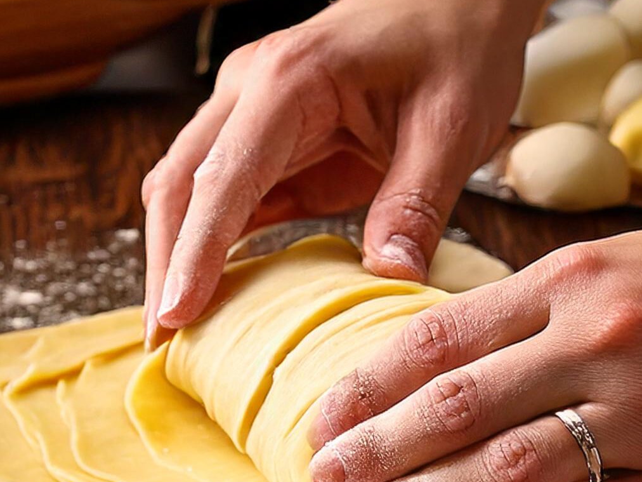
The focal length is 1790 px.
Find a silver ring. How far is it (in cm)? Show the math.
Pixel: (583, 444)
Opposite edges: (566, 408), (601, 481)
Span in pixels = √((601 - 566)² + (481 - 408)²) = 81 px
Real span ≈ 1.9 cm
Distance = focal length × real span / span in pixels = 1790 × 1.9 / 81 = 42.0 cm
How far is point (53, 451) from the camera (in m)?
0.513
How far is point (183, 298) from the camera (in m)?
0.500
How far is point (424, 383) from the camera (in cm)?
43.4
